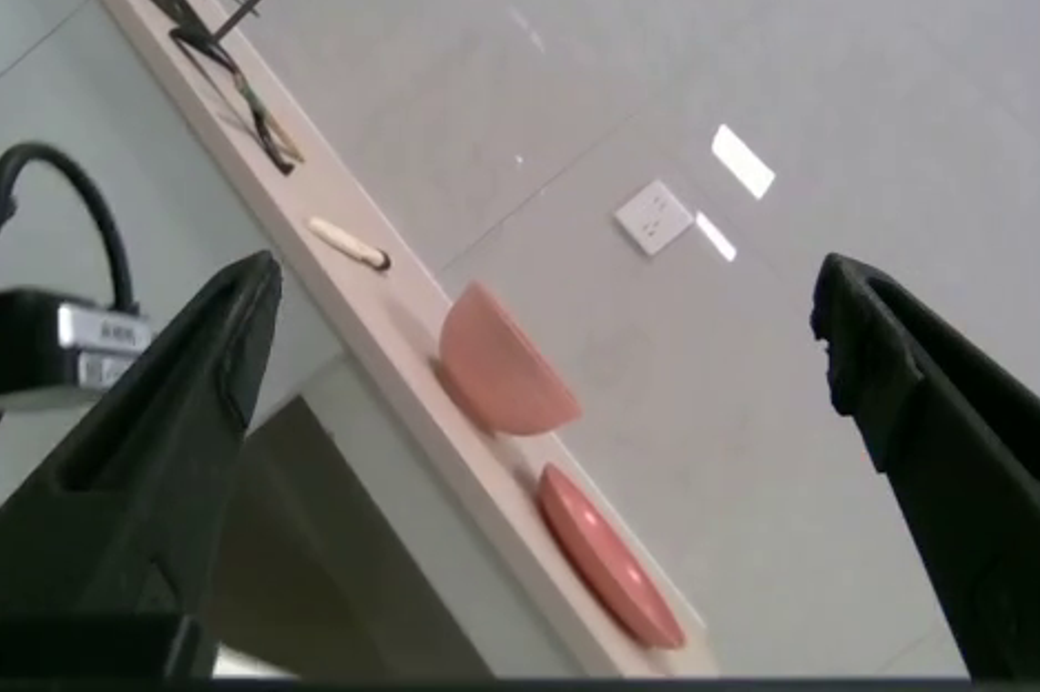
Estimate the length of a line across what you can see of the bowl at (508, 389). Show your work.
Real size ≈ 12.5 cm
Opposite edges: (446, 314), (544, 432)
Size in pixels = sqrt((544 - 446)^2 + (432 - 314)^2) = 153 px
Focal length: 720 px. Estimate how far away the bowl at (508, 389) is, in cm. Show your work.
Depth = focal length * real size / size in pixels = 720 * 12.5 / 153 = 58.8 cm
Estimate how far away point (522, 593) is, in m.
0.43
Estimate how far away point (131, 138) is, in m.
0.58
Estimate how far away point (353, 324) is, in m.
0.48
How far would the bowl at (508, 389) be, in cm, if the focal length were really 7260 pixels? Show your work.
Depth = focal length * real size / size in pixels = 7260 * 12.5 / 153 = 593.1 cm
